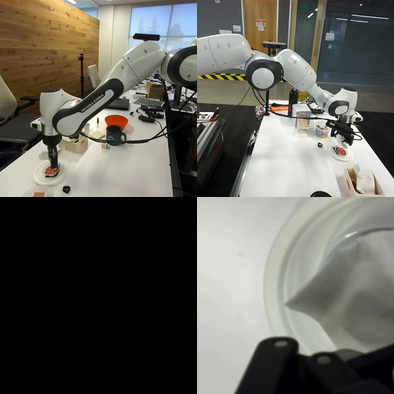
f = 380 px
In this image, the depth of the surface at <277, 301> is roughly twenty-four centimetres.
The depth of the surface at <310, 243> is twenty-two centimetres.
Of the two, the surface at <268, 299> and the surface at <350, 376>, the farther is the surface at <268, 299>.
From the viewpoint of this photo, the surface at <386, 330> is fifteen centimetres away.
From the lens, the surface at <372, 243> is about fourteen centimetres away.
